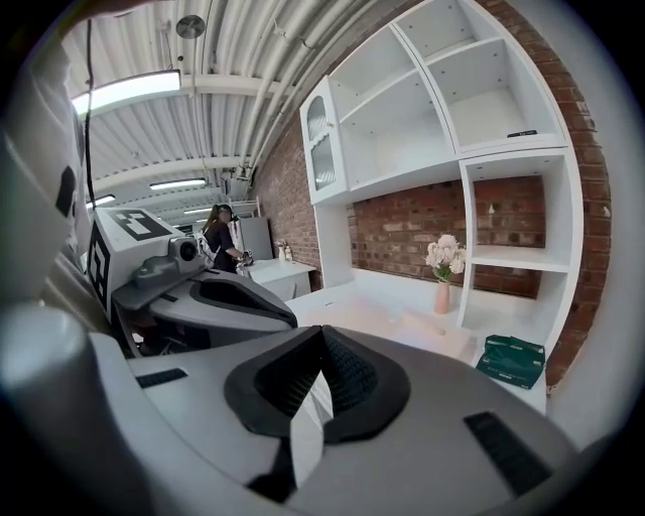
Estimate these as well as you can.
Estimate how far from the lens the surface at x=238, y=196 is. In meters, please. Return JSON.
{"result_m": 4.107}
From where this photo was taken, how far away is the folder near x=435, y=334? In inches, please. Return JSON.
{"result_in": 14.7}
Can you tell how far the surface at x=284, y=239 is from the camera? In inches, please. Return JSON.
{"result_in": 87.2}
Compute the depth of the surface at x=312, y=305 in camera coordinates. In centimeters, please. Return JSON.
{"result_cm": 71.7}
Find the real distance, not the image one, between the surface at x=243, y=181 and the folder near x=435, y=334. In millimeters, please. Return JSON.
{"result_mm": 4234}
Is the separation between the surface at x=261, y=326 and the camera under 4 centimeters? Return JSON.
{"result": false}
